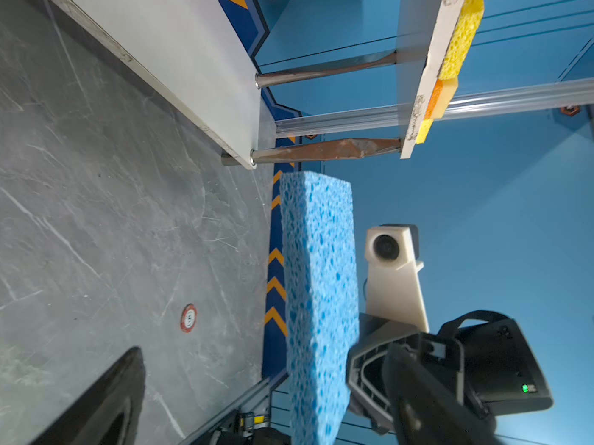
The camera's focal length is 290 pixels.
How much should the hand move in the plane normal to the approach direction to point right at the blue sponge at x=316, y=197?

right by 26mm / up by 29mm

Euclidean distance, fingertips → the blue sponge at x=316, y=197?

71mm

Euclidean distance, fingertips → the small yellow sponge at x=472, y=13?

264mm

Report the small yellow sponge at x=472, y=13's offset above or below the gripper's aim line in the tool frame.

up by 109mm

